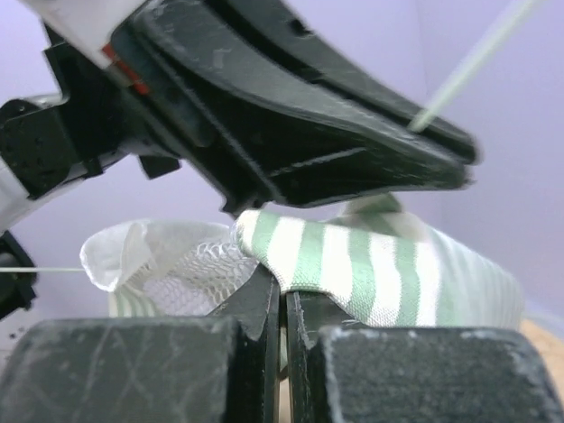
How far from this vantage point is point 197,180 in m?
0.707

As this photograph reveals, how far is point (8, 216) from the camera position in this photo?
0.288 m

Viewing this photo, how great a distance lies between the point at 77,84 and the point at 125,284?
13.0cm

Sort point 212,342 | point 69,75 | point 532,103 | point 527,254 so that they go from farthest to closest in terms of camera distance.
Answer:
point 527,254 → point 532,103 → point 69,75 → point 212,342

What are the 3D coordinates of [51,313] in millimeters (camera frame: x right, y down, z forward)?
(-473, 210, 726)

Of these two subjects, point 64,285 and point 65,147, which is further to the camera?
point 64,285

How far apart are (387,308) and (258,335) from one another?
2.04 inches

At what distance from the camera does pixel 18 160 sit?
239 mm

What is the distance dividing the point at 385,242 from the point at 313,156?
0.158ft

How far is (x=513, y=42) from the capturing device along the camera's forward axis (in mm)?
525

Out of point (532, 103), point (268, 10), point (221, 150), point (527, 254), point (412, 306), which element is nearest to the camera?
point (412, 306)

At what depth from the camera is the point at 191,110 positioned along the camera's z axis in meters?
0.141

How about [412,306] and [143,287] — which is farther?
[143,287]

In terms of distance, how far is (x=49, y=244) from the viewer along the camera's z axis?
27.00 inches

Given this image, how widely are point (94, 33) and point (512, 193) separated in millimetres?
669

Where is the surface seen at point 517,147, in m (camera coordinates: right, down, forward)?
(0.385, -0.105, 0.570)

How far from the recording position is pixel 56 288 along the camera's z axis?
712 millimetres

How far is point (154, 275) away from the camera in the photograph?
0.174 m

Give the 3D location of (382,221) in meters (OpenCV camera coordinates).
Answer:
(0.042, 0.004, 0.148)

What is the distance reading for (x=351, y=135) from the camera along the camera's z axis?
0.130 meters

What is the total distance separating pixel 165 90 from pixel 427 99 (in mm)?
747

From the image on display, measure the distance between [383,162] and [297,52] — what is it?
0.052m

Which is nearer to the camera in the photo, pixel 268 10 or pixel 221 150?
pixel 268 10
